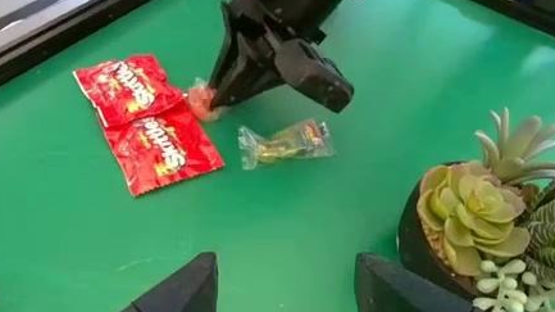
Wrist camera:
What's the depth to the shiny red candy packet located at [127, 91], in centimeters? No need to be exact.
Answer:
35cm
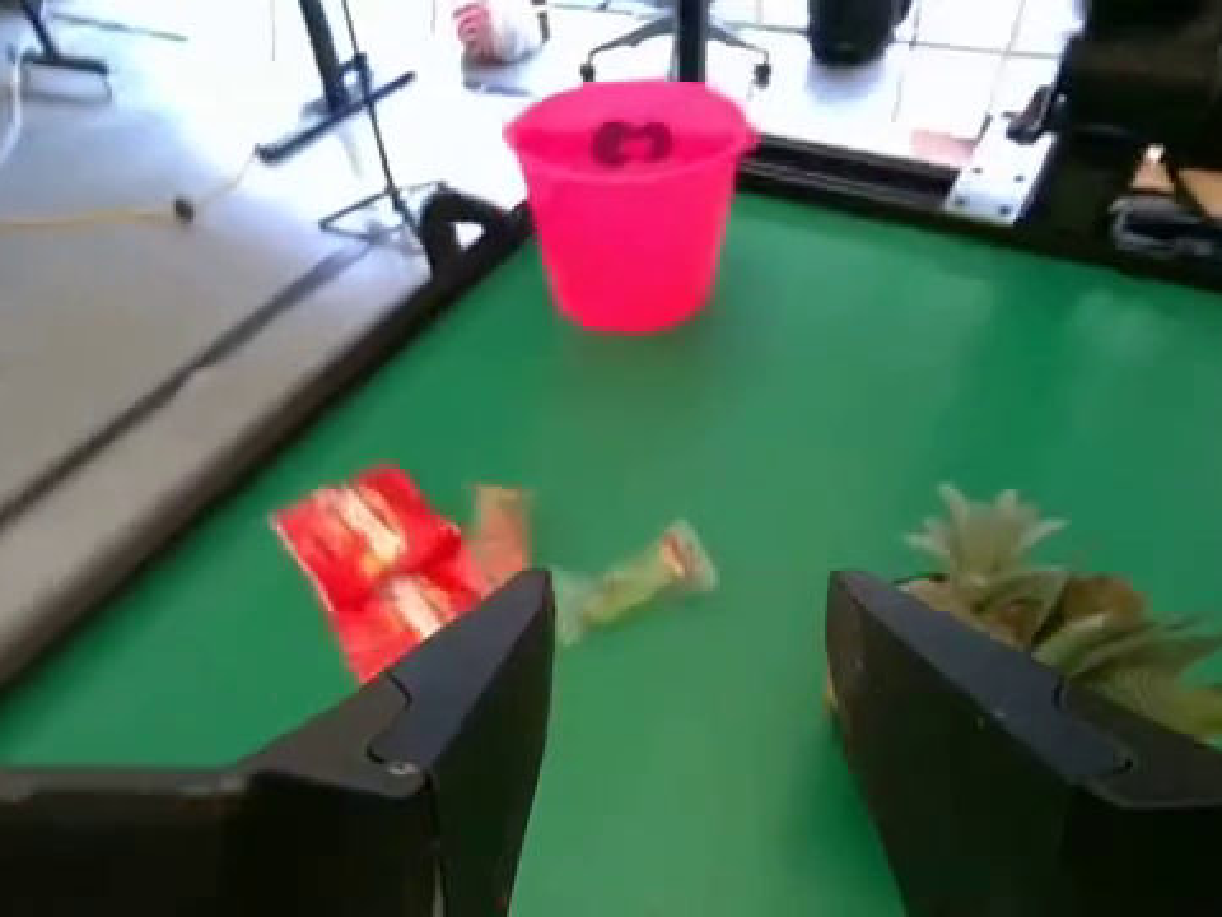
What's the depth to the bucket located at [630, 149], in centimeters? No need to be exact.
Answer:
57cm
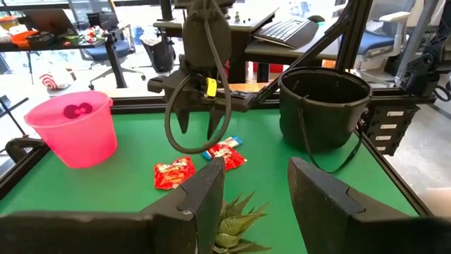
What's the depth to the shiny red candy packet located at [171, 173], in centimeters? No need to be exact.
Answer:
43cm
